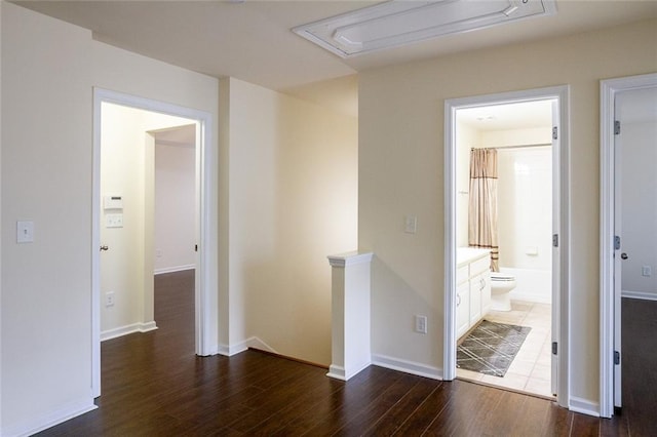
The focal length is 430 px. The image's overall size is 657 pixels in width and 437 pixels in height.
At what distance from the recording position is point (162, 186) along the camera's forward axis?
8.53 meters

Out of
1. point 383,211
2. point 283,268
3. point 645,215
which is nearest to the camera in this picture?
point 383,211

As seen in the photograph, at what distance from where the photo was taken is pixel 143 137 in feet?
15.3

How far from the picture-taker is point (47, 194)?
2.58 metres

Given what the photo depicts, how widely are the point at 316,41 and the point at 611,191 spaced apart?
2140mm

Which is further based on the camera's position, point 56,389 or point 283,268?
point 283,268

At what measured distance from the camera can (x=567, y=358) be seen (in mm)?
2840

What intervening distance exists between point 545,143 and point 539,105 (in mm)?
1478

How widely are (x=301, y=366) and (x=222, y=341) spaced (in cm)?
80

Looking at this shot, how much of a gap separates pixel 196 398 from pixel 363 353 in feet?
4.38

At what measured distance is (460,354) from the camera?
3951mm

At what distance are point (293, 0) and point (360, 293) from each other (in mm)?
2186

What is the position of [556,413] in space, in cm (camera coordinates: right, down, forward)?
(146, 125, 275)

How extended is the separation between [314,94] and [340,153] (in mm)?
1148

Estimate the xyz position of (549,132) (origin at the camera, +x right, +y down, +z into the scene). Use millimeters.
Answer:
(3078, -1193, 6000)

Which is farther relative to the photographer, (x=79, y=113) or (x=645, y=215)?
(x=645, y=215)

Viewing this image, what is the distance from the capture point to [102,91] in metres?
2.97

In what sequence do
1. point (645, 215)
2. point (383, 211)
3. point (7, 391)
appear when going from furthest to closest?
1. point (645, 215)
2. point (383, 211)
3. point (7, 391)

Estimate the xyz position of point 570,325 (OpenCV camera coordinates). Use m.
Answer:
(1.59, 0.71, 2.84)

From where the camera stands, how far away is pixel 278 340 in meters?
4.52

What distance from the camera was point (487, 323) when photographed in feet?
16.4

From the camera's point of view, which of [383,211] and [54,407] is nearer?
[54,407]

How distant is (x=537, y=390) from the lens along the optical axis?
10.3 ft
